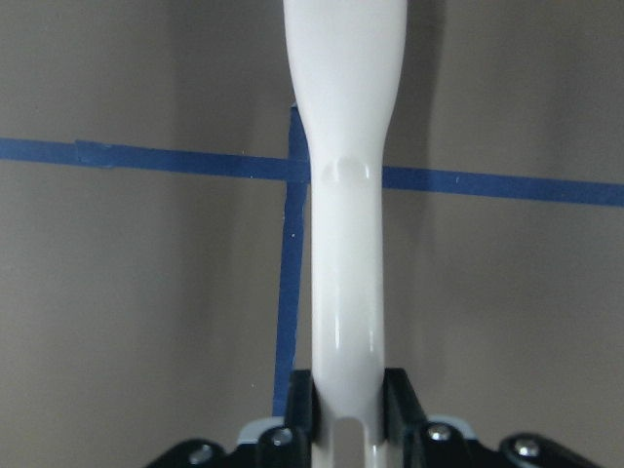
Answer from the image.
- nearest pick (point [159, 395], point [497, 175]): point [497, 175]
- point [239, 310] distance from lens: 22.1 cm
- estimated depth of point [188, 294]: 22.0 cm
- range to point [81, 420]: 24.3 cm
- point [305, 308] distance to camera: 21.9 cm
